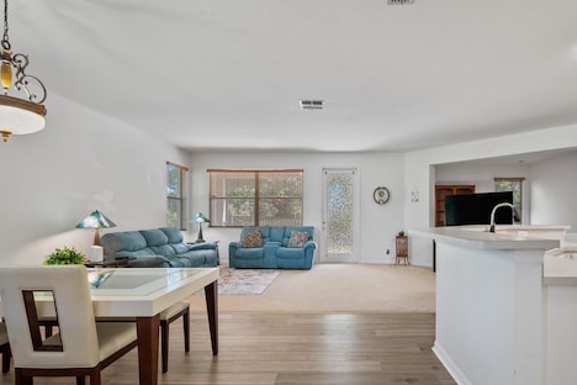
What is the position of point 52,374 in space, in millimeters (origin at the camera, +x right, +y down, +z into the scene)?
(-1181, 929, 1844)

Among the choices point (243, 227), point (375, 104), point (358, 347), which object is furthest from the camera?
point (243, 227)

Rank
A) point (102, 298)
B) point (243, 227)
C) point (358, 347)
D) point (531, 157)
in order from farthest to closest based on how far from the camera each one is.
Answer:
point (243, 227), point (531, 157), point (358, 347), point (102, 298)

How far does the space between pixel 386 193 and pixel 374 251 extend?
1.38 m

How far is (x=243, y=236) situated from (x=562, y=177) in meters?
6.89

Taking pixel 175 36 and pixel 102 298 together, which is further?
pixel 175 36

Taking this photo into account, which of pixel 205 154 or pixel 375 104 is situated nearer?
pixel 375 104

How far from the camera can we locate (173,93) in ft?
14.3

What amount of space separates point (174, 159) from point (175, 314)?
547 centimetres

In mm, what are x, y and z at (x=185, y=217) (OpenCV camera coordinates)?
(-2300, 614, 8243)

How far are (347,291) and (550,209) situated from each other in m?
5.44

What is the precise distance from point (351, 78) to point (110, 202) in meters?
4.05

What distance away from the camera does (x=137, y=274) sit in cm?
259

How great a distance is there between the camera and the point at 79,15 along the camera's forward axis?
275cm

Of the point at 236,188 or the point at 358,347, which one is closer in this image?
the point at 358,347

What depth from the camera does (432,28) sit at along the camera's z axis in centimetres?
261

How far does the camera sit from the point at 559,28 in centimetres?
250

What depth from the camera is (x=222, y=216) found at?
8.36 meters

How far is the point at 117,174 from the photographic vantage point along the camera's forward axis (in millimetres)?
5728

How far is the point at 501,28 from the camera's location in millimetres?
2543

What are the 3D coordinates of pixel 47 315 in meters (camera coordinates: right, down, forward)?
(-1.21, 0.63, 1.88)

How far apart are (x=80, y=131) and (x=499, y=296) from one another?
5214 mm

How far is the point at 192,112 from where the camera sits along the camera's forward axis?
16.9 ft
